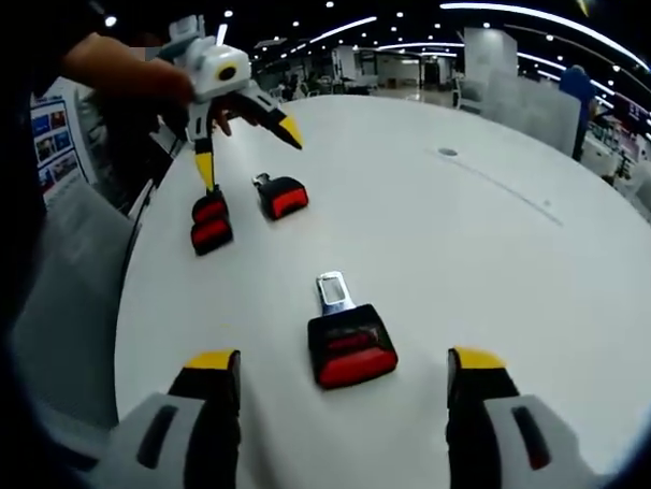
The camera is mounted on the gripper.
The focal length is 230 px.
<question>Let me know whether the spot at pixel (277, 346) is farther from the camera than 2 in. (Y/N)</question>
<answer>Y</answer>
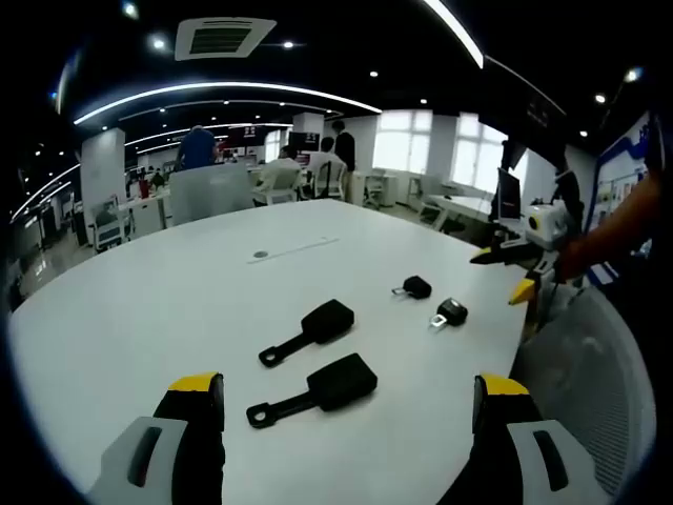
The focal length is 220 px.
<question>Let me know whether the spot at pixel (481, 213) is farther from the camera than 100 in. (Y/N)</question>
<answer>N</answer>
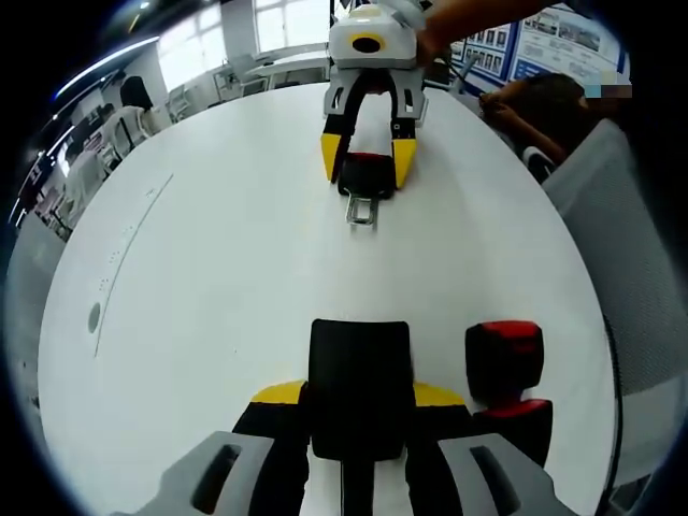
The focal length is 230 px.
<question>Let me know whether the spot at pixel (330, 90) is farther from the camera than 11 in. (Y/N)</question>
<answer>N</answer>
